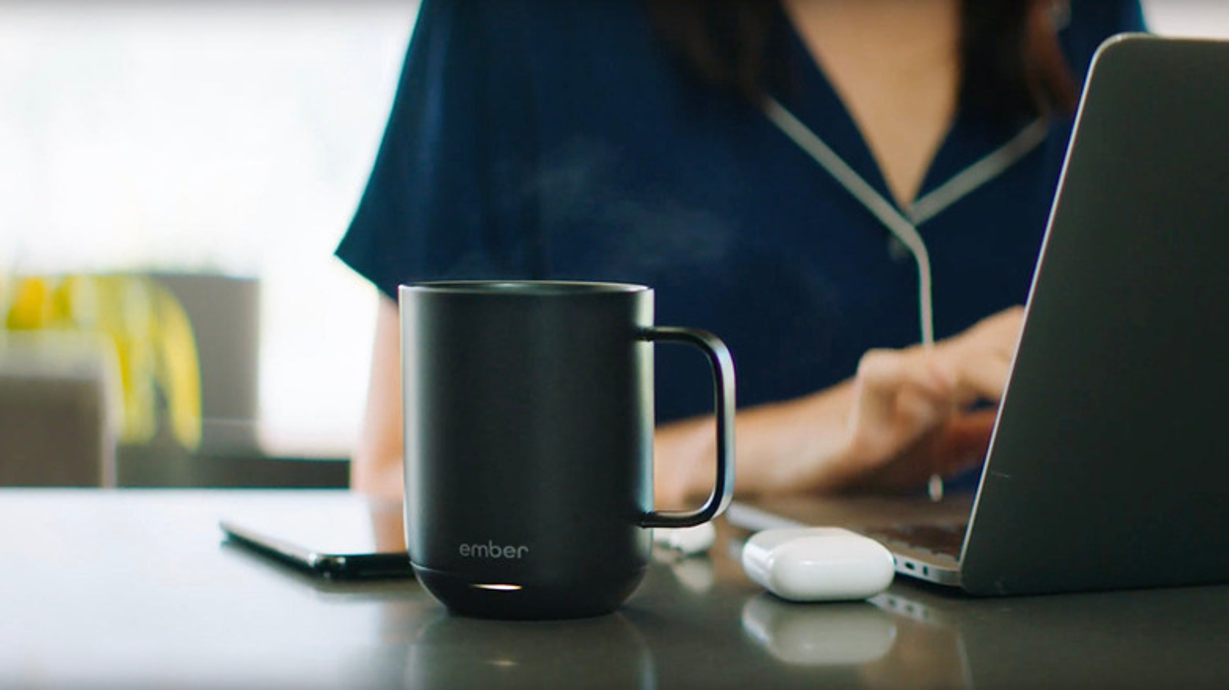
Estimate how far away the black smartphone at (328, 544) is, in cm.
68.5
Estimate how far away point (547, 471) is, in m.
0.52
